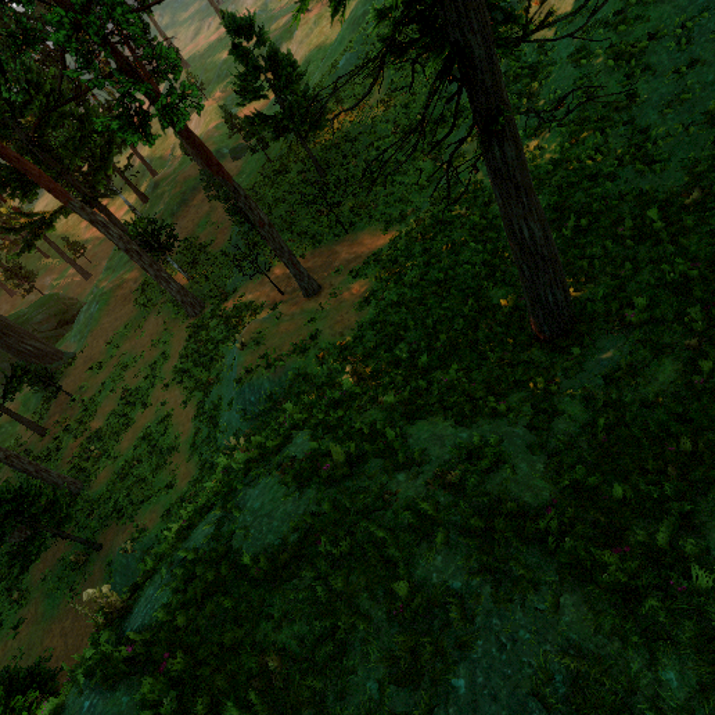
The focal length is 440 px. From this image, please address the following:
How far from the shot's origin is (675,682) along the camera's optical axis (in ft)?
11.8

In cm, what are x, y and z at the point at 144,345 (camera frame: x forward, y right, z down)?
(2999, -1376, -80)

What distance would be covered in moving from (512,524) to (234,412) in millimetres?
14361

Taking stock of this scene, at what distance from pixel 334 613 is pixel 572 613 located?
105 inches

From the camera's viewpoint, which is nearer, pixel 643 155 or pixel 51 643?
pixel 643 155

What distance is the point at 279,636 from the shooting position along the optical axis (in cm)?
555

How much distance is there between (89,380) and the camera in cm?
3051

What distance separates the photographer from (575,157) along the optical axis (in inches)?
506

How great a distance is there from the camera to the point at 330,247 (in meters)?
22.9

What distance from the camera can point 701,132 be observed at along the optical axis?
9.98 m

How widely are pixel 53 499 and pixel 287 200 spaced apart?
19.5 metres

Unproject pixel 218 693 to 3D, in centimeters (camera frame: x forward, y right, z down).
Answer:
(538, -160, 390)

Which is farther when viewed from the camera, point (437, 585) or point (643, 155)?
point (643, 155)

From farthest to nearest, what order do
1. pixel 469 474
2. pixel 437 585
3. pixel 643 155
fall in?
pixel 643 155, pixel 469 474, pixel 437 585

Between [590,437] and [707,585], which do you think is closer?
[707,585]

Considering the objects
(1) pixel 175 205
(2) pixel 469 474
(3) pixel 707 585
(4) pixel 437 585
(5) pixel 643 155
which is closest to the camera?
(3) pixel 707 585

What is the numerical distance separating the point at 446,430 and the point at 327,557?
9.97 feet

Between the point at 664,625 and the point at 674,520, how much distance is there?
1.62 m

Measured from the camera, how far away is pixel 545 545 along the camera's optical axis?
508 cm

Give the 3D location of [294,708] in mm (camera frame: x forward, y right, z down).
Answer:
(4831, -648, 3709)

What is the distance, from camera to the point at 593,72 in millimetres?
13212

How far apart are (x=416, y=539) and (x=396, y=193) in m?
18.7

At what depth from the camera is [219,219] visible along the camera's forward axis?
35210 millimetres
